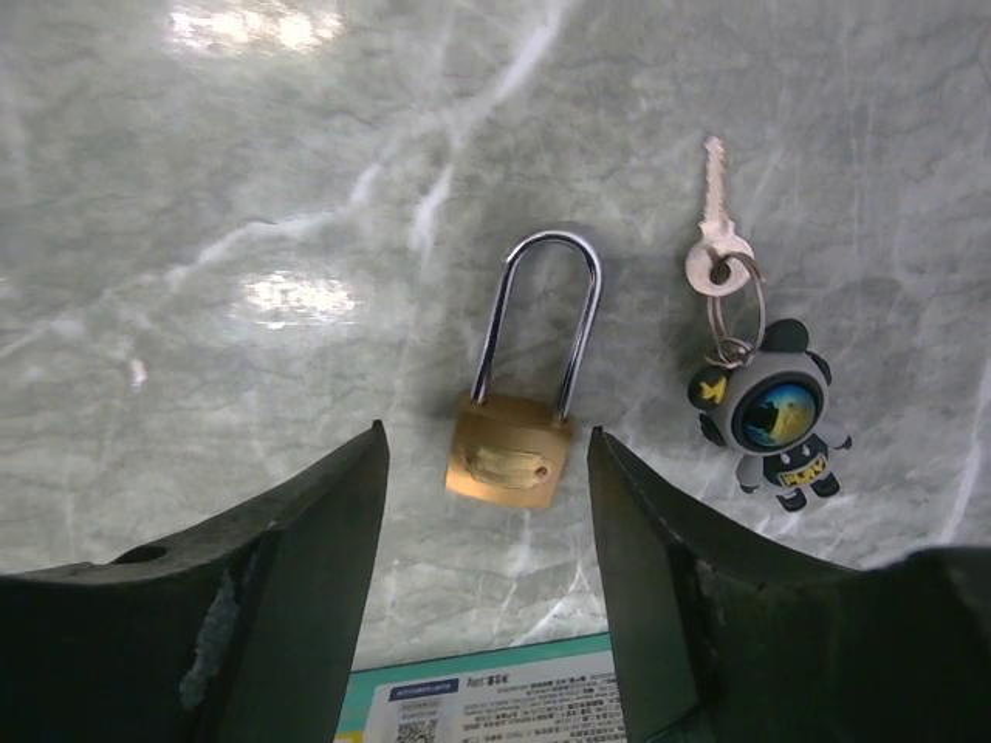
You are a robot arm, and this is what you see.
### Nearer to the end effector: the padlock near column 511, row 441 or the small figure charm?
The padlock

